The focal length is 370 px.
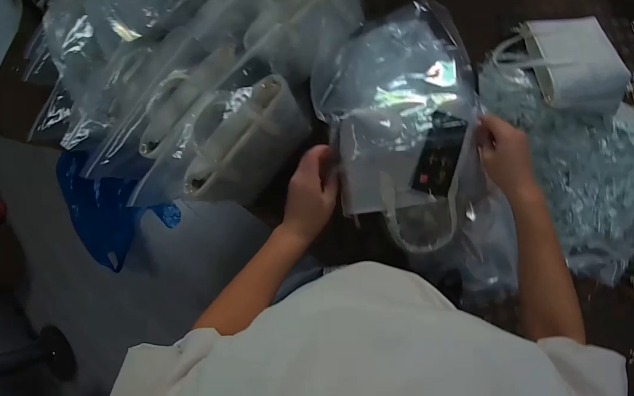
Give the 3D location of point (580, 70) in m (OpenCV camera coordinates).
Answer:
(0.366, -0.181, 0.397)

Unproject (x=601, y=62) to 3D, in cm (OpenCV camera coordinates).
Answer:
(40.2, -19.5, 38.2)

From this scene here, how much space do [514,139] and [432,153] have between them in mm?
111

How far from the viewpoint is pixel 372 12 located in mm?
605

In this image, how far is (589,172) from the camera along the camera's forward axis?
1.556ft

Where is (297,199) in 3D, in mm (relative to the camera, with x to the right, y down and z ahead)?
(-26, 2, 478)

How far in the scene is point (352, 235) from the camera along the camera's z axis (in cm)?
60.0

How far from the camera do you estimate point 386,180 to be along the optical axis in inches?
18.70

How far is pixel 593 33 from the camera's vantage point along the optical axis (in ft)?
1.375

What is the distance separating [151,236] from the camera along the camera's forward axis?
1.448 m

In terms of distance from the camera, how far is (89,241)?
4.265 feet

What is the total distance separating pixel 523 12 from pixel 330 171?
47.5cm

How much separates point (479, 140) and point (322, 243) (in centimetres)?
31.8

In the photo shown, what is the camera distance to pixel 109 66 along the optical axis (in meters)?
0.459

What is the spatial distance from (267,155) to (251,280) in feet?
0.660

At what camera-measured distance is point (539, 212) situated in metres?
0.385

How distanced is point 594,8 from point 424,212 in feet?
1.865

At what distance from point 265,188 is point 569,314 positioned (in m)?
0.494
